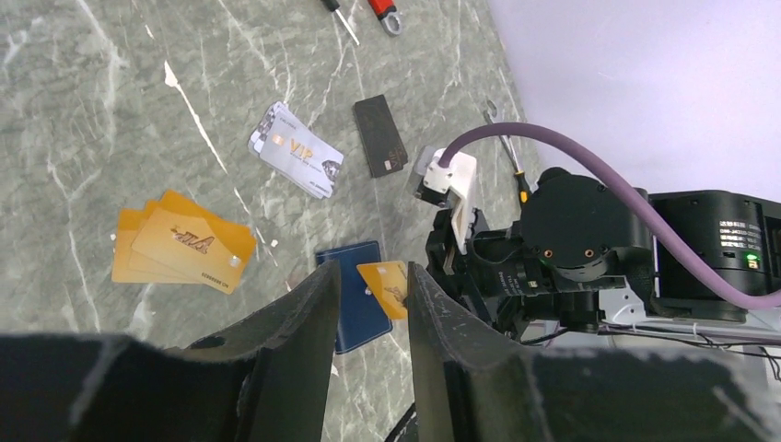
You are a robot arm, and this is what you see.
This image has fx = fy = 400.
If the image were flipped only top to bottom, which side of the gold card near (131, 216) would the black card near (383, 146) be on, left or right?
right
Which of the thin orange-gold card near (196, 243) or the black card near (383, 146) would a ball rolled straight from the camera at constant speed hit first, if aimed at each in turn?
the thin orange-gold card
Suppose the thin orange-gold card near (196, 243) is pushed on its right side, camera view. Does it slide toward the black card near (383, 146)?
no
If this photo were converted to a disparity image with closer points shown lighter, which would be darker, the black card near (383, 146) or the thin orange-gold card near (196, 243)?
the black card
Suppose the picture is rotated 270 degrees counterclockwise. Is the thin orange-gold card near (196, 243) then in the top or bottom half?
top
